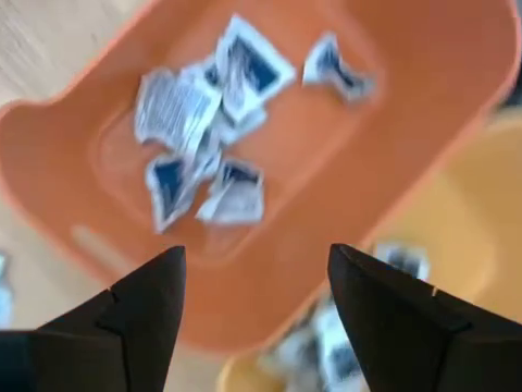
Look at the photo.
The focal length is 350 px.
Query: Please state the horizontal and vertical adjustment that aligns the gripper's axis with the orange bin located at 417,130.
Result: Shift 8.8 centimetres to the right and 2.6 centimetres up.
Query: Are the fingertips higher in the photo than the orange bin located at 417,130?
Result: No.
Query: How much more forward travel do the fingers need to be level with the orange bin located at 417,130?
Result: About 8.2 centimetres along the axis.
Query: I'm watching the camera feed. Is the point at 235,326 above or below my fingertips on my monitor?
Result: The point at 235,326 appears below the fingertips in the picture.
